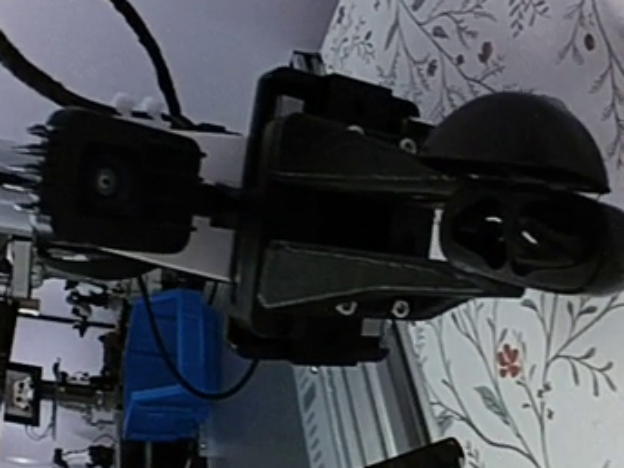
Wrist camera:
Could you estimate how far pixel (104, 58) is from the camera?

Approximately 24.6 inches

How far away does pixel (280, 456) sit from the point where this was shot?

Approximately 20.8 inches

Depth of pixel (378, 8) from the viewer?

Approximately 17.6 inches

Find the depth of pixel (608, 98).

Approximately 8.6 inches

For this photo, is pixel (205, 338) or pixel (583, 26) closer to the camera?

Pixel (583, 26)

